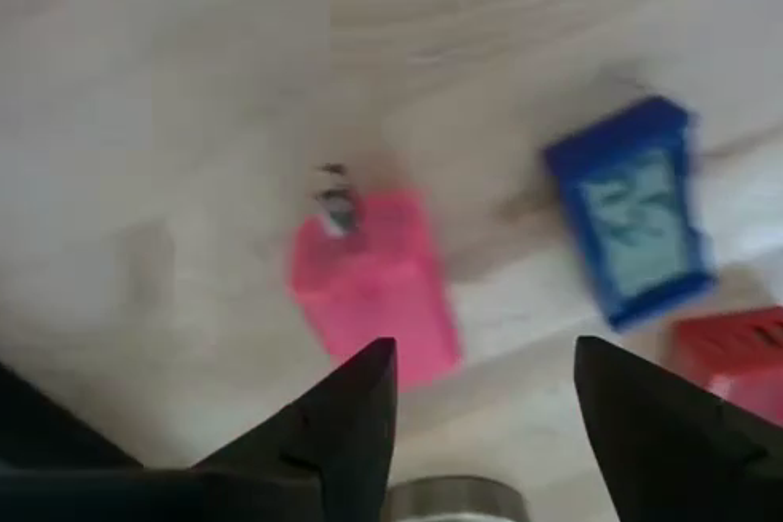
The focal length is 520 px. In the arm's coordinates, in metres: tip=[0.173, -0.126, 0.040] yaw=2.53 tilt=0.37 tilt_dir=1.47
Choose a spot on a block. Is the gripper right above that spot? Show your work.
Block: pixel (377, 283)
Spot straight below the gripper: (438, 219)
Error right in the image ≈ -0.021 m
Error up in the image ≈ 0.004 m
Image right, in the arm's axes = (cos(yaw), sin(yaw)) = (cos(2.53), sin(2.53)) = (-0.819, 0.574)
Image up, in the arm's axes = (-sin(yaw), cos(yaw)) = (-0.574, -0.819)
Move = error right · image right + error up · image up = -0.021 · (-0.819, 0.574) + 0.004 · (-0.574, -0.819) = (0.015, -0.015) m
Target = tip + move = (0.173, -0.126) + (0.015, -0.015) = (0.188, -0.141) m
Length of the move = √(0.015² + (-0.015)²) = 0.021 m
Lined up (within 0.02 m)? 0.021 ≥ 0.02, so no
